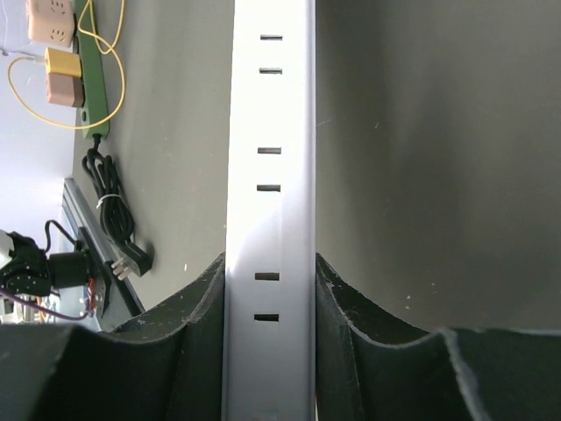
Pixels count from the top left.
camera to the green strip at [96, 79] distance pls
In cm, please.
53.7cm

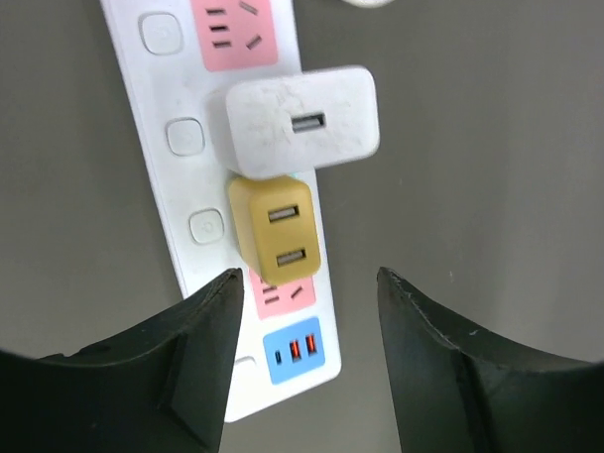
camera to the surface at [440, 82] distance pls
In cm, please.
24.6cm

